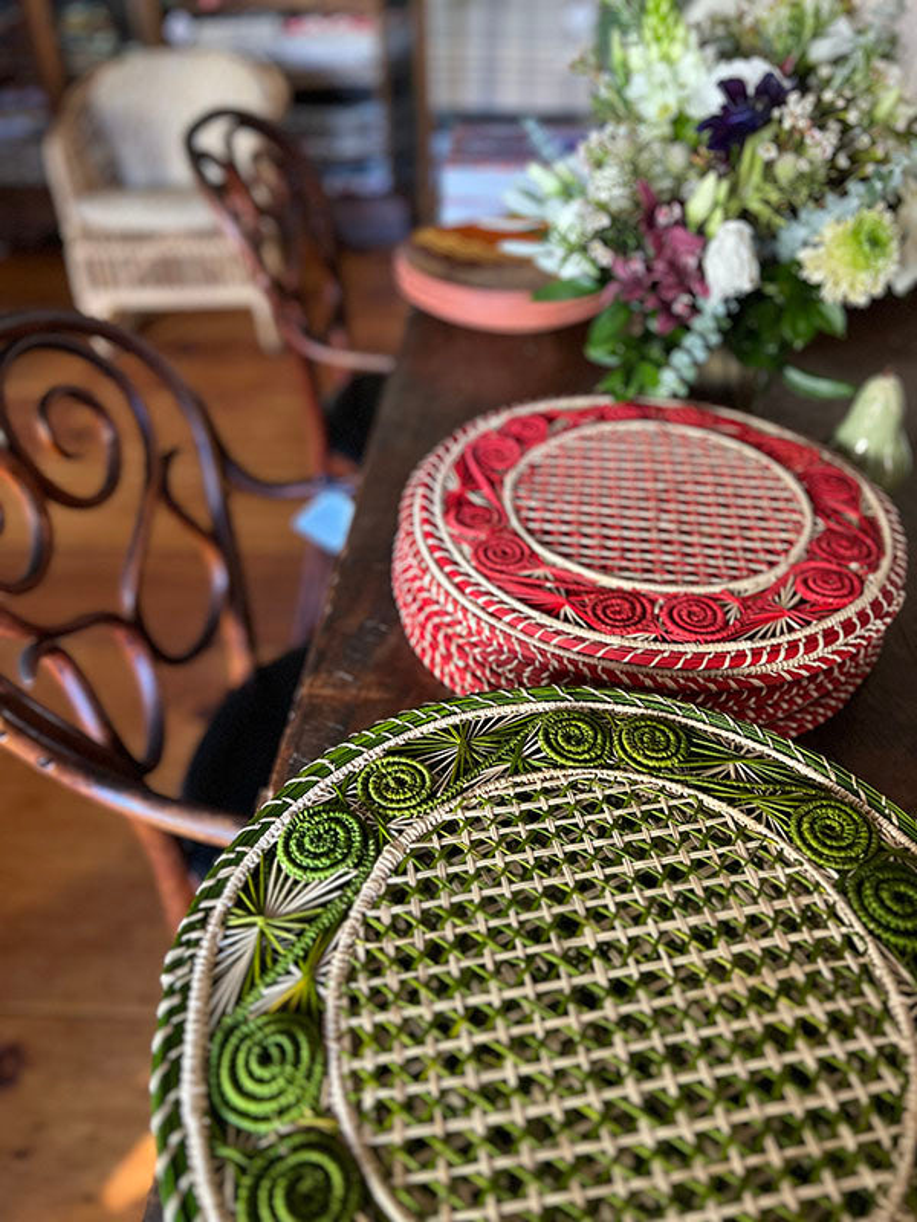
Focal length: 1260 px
In camera coordinates, the bentwood chair at (291,266) has a depth of 1.94 meters.
The pink ceramic plate at (489,303) lies at roughly 1.58 meters from the camera.
Measured point to point, the pink ceramic plate at (489,303) and the bentwood chair at (291,266) are 0.49 meters apart.
Looking through the camera, the point at (625,935) is about 0.96 meters away.
